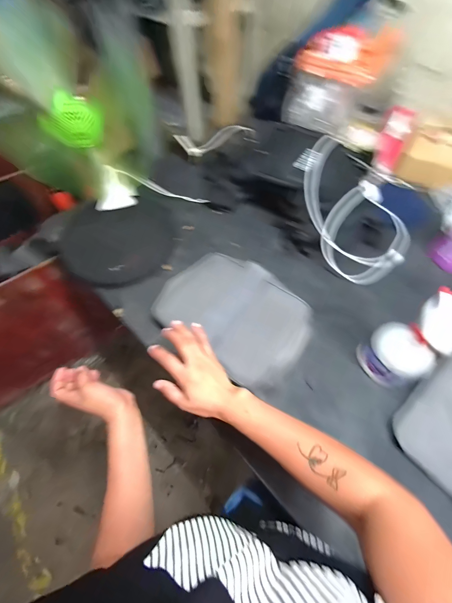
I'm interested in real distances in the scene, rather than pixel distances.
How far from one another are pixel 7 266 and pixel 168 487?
128.4 cm

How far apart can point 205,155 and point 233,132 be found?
0.23 meters

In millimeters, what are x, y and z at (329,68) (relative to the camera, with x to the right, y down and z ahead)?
(284, -642, 685)

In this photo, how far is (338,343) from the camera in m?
0.51

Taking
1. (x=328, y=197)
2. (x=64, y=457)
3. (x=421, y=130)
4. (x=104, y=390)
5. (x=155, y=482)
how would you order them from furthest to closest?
1. (x=64, y=457)
2. (x=155, y=482)
3. (x=421, y=130)
4. (x=328, y=197)
5. (x=104, y=390)

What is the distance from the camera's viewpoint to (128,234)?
683 millimetres

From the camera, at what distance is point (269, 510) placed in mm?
403

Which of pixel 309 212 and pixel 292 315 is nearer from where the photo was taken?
pixel 292 315

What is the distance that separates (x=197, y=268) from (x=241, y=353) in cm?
21.0

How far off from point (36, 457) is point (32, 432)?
13.6 centimetres

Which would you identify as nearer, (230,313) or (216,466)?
(230,313)

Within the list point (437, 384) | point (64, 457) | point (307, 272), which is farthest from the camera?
point (64, 457)

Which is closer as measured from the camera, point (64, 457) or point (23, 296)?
point (23, 296)

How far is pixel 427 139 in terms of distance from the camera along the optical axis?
72.2 centimetres

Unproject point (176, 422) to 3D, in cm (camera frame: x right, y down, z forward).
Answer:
(-24.3, 58.9, 121.1)

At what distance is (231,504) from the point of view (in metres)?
0.46

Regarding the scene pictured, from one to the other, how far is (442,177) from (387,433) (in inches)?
27.68

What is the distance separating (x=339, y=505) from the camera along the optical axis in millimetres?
259

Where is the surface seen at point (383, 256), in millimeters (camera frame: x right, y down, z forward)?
(390, -110, 616)

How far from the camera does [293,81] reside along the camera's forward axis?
74.6cm

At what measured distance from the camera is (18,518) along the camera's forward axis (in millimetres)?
1011

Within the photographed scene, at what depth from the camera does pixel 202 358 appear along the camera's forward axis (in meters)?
0.38

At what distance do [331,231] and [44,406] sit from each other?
150.1 centimetres
